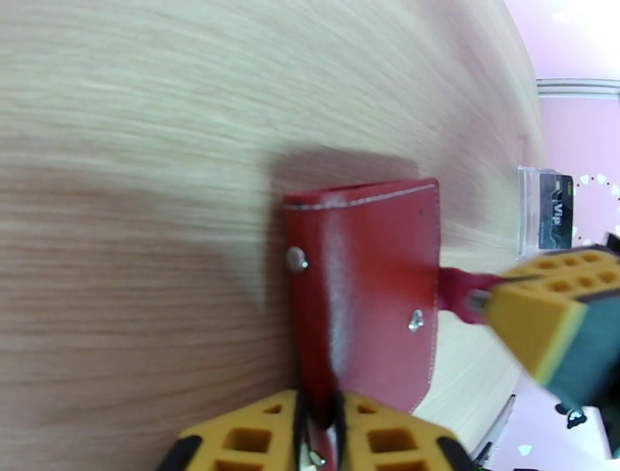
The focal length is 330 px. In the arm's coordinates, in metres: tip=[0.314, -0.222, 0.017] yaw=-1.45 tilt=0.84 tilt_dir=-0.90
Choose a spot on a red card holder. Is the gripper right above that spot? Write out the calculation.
Red card holder: pixel (363, 256)
Going straight down, the gripper lands at: (321, 402)
Offset right in the picture ≈ 0.011 m
Offset up in the picture ≈ 0.045 m
Picture right, in the arm's axes = (cos(yaw), sin(yaw)) = (cos(-1.45), sin(-1.45)) = (0.121, -0.993)
Picture up, in the arm's axes = (-sin(yaw), cos(yaw)) = (0.993, 0.121)
Move = offset right * picture right + offset up * picture up = 0.011 * (0.121, -0.993) + 0.045 * (0.993, 0.121) = (0.046, -0.005) m
Goal = tip + move = (0.314, -0.222) + (0.046, -0.005) = (0.360, -0.227) m
Distance to move = sqrt(0.046^2 + (-0.005)^2) = 0.046 m
Lined up (within 0.02 m)? 0.046 >= 0.02, so no
